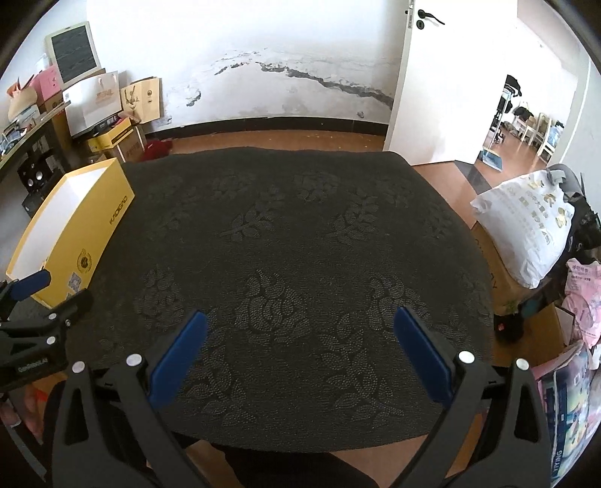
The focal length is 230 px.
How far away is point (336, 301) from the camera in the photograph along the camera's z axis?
0.28 meters

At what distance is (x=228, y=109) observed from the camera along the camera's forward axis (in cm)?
139.3

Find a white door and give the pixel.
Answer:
(431, 82)

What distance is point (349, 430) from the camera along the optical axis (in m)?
0.18

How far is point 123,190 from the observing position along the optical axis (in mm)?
363

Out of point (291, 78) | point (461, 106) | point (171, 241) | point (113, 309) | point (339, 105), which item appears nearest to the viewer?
point (113, 309)

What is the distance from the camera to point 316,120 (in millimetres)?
1481

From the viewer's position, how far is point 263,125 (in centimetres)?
151.0

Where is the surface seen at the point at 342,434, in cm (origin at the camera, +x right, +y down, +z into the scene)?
(4.3, 20.2, 18.2)

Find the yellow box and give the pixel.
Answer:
(71,233)

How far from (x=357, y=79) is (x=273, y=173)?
1.33 meters

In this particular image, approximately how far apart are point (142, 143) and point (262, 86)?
96.7 cm

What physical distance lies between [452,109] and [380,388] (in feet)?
5.00

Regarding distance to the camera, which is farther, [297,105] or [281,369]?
[297,105]

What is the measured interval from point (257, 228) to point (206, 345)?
192 mm

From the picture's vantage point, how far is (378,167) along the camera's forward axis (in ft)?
1.57

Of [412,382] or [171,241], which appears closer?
[412,382]

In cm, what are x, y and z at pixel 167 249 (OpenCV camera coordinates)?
(-21.7, 0.6, 32.6)

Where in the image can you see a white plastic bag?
(526, 225)

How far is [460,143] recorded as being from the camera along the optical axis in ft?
4.14
